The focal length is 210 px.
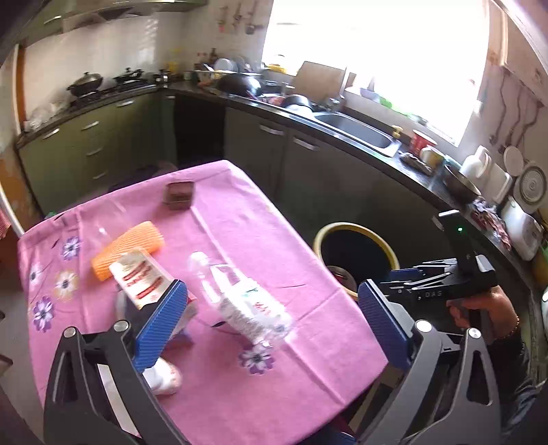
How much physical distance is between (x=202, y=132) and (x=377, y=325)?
1338 mm

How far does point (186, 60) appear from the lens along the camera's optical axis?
1454 mm

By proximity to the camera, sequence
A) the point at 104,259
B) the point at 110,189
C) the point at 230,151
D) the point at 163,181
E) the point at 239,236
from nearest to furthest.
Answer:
the point at 104,259, the point at 239,236, the point at 163,181, the point at 230,151, the point at 110,189

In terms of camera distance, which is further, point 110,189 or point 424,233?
point 110,189

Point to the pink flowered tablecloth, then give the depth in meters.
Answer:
(239, 219), 0.421 meters

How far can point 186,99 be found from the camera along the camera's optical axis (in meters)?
1.11

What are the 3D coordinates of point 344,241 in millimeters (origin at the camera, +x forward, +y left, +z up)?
(557, -201, -49)

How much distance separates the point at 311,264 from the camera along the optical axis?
0.37m

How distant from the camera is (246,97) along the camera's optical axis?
3.176 ft

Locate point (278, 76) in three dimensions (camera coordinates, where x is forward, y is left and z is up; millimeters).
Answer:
(1201, -44, 1021)

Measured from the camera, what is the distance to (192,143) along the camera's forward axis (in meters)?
1.29

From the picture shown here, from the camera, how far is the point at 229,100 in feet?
2.98

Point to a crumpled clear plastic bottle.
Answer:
[239,297]

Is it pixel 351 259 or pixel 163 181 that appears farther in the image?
pixel 351 259

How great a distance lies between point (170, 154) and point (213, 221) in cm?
152.0

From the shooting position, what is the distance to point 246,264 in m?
0.35

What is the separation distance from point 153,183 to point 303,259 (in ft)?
1.21

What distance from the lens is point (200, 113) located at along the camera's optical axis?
109.5cm

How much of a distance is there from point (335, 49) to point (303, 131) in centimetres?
84.0
